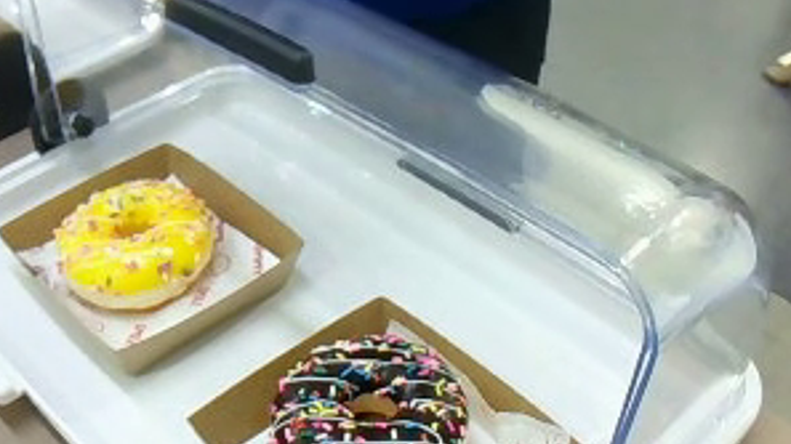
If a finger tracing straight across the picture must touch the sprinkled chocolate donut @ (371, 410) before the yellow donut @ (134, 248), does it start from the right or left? right
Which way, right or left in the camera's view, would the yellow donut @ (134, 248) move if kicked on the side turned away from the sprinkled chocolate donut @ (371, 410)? right
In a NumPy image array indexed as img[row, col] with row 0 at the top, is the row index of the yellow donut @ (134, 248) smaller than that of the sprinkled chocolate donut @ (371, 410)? yes
